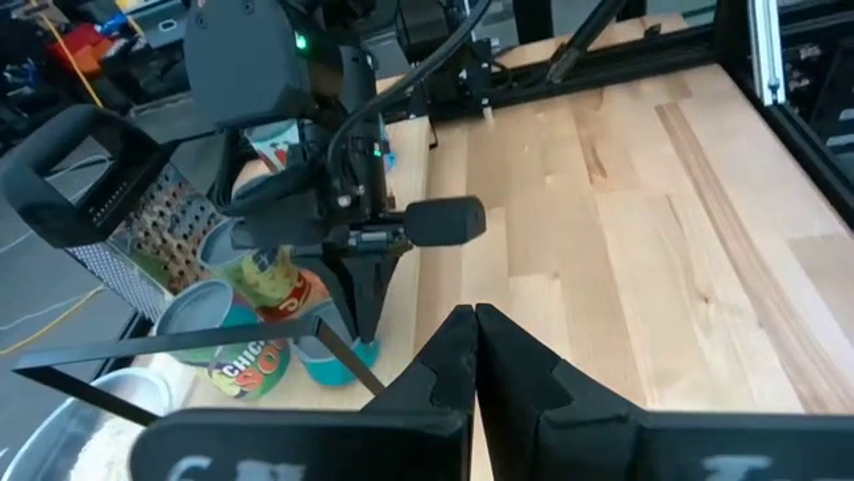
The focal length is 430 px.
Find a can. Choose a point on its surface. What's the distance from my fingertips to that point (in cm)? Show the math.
Where the fingertips would meet: pixel (470, 321), depth ≈ 11.0 cm
Can: pixel (262, 273), depth ≈ 36.5 cm
Forward = object depth − fingertip depth = 36.5 − 11.0 = 25.5 cm
Right of the fingertips ≈ -15.3 cm
Down from the fingertips ≈ 0.5 cm
Distance = √(forward² + right² + down²) = √(25.5² + (-15.3)² + 0.5²) = 29.7 cm
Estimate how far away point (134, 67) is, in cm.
187.3
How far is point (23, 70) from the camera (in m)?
1.81
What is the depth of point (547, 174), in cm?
50.1
